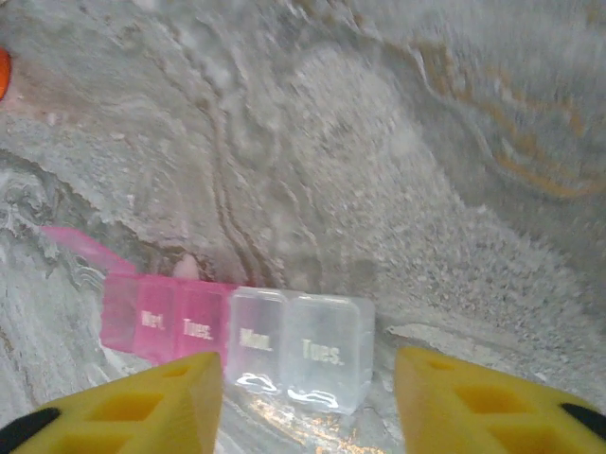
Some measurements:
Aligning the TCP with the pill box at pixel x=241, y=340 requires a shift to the left.
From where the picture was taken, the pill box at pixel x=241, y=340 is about 6 inches away.
